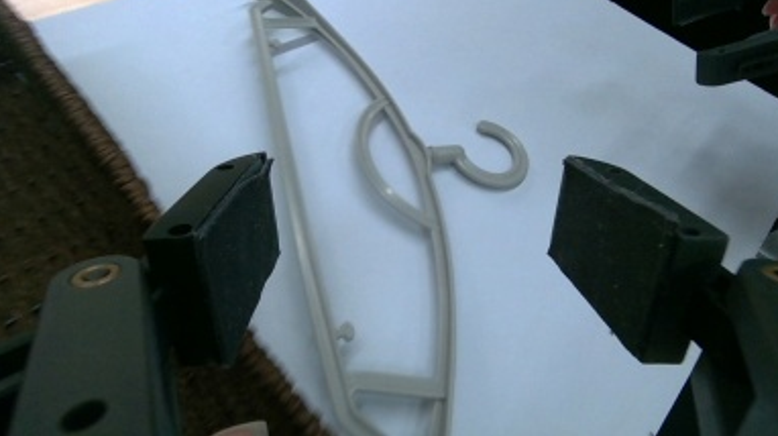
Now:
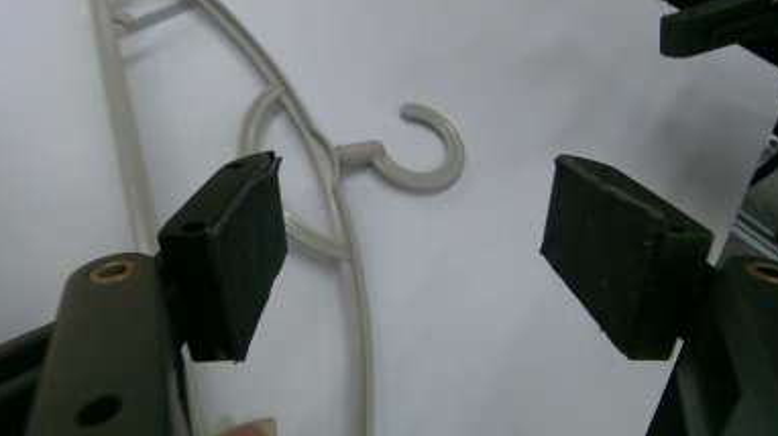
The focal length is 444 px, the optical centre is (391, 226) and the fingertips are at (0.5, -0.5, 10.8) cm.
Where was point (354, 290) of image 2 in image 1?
[441, 252]
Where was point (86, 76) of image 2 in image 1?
[247, 81]
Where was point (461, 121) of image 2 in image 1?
[526, 137]
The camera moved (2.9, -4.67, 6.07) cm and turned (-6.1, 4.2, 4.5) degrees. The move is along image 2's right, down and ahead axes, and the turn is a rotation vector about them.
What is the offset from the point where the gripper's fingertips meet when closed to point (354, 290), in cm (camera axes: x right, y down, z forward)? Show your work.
Match in image 1: (441, 252)
Lens distortion: small
Without the rotation = (441, 252) rotated by (6.1, -4.2, -4.5) degrees = (408, 202)
Shift in y = 202 - 290 = -88 px
Pixels from centre = 202 - 226 = -24 px
Depth = (focal length * move down - pixels from centre * move ahead) / shift = (444 * (-4.67) - (-24) * 6.07) / (-88) = (-2073.48 - (-145.68)) / (-88) = -1927.8 / (-88) = 21.9 cm
Right of the camera = (x - centre x) * depth / focal length = (354 - 391) * 21.9 / 444 = -1.8 cm
Down from the camera = (y - centre y) * depth / focal length = (290 - 226) * 21.9 / 444 = 3.2 cm
From the fingertips = (right, down, depth) - fingertips = (-1.8, 3.2, 21.9) - (0.5, -0.5, 10.8) = (-2.3, 3.7, 11.1) cm
Between the fingers? no
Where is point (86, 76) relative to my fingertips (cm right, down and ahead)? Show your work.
Match in image 1: (247, 81)
Lens distortion: small
Without the rotation = (247, 81) rotated by (6.1, -4.2, -4.5) degrees = (189, 36)
Shift in x = 189 - 86 = 103 px
Pixels from centre = 189 - 391 = -202 px
Depth = (focal length * move right - pixels from centre * move ahead) / shift = (444 * 2.9 - (-202) * 6.07) / 103 = (1287.6 - (-1226.14)) / 103 = 2513.74 / 103 = 24.4 cm
Right of the camera ≈ -16.9 cm
Down from the camera ≈ -8.4 cm
From the fingertips = (right, down, depth) - fingertips = (-16.9, -8.4, 24.4) - (0.5, -0.5, 10.8) = (-17.4, -7.9, 13.6) cm
Between the fingers? no
